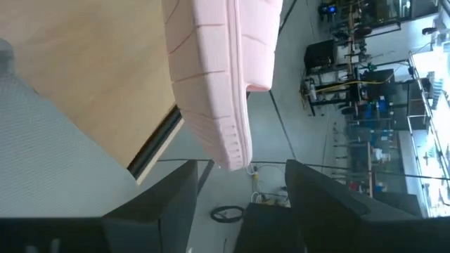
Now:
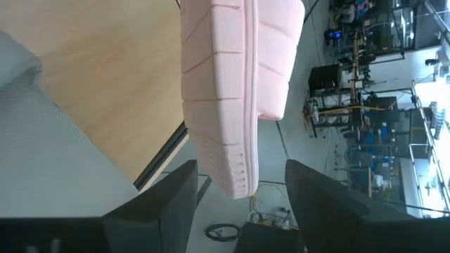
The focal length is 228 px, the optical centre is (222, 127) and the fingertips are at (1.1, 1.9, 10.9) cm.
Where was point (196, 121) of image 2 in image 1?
[187, 99]
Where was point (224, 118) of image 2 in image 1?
[213, 92]
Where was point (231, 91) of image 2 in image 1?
[217, 64]
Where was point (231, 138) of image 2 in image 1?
[221, 111]
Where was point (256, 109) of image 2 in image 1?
[244, 80]
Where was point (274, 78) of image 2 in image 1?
[259, 47]
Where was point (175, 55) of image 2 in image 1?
[159, 37]
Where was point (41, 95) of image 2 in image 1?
[18, 82]
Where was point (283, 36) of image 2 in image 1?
[264, 4]
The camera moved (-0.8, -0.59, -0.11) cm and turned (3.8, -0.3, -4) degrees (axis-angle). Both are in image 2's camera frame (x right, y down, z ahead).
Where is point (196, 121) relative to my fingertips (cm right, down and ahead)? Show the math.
Match in image 1: (187, 99)
Lens distortion: small
With the camera's turn undone = (187, 99) rotated by (-3.8, 0.3, 4) degrees = (190, 112)
Disparity in y = 112 - 121 = -9 px, too small to triangulate
Estimated depth ~ 14.7 cm
Right of the camera = (x - centre x) * depth / focal length = (196 - 222) * 14.7 / 228 = -1.7 cm
Down from the camera = (y - centre y) * depth / focal length = (121 - 127) * 14.7 / 228 = -0.4 cm
From the fingertips = (right, down, depth) - fingertips = (-1.7, -0.4, 14.7) - (1.1, 1.9, 10.9) = (-2.8, -2.3, 3.8) cm
Between the fingers? no
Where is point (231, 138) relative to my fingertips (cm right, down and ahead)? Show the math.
Match in image 1: (221, 111)
Lens distortion: small
With the camera's turn undone = (221, 111) rotated by (-3.8, 0.3, 4) degrees = (223, 126)
Disparity in y = 126 - 138 = -12 px
Pixels from centre = 126 - 127 = -1 px
Depth = (focal length * move down - pixels from centre * move ahead) / disparity = (228 * (-0.59) - (-1) * (-0.11)) / (-12) = (-134.52 - 0.11) / (-12) = -134.63 / (-12) = 11.2 cm
Right of the camera = (x - centre x) * depth / focal length = (231 - 222) * 11.2 / 228 = 0.4 cm
Down from the camera = (y - centre y) * depth / focal length = (138 - 127) * 11.2 / 228 = 0.5 cm
From the fingertips = (right, down, depth) - fingertips = (0.4, 0.5, 11.2) - (1.1, 1.9, 10.9) = (-0.7, -1.4, 0.3) cm
Between the fingers? maybe
